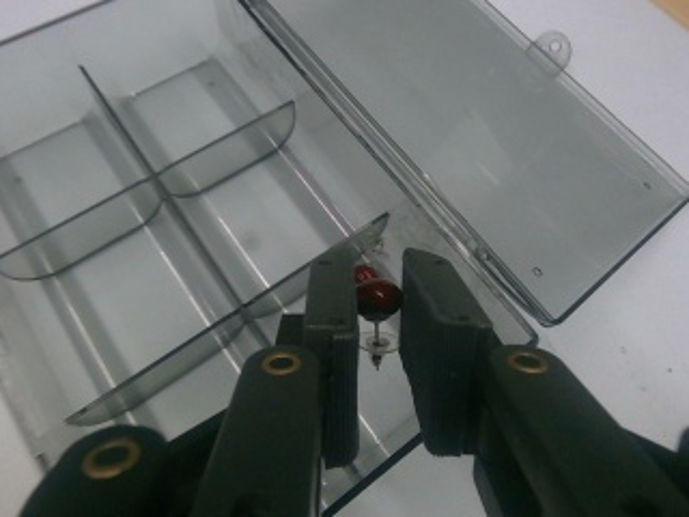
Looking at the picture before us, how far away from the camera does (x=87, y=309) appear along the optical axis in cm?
16.6

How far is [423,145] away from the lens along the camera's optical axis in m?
0.208

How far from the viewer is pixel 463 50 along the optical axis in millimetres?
231

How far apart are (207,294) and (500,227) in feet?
0.395

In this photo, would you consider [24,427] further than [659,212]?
No

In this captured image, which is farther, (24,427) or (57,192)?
(57,192)

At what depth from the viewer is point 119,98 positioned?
0.648 feet

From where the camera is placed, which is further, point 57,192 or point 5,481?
point 57,192

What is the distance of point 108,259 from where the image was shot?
6.83 inches

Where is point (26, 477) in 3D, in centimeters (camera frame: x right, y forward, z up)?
(-10.2, 14.5, -7.0)

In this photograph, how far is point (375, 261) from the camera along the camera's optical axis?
0.179m

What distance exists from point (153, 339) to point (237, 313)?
41 mm

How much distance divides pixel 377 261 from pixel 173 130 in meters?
0.104

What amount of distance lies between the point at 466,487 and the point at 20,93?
0.697ft

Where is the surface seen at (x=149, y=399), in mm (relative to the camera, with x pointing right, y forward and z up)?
(-66, 156, -48)

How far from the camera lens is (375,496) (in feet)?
0.503

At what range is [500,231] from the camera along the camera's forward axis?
195 millimetres
